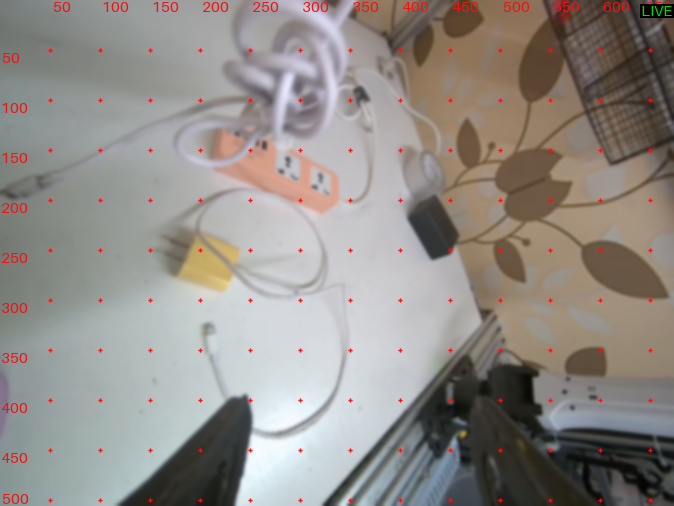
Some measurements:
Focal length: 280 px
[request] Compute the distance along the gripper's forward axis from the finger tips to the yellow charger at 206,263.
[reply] 16.4 cm
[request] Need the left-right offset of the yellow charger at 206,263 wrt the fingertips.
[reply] 14.0 cm to the left
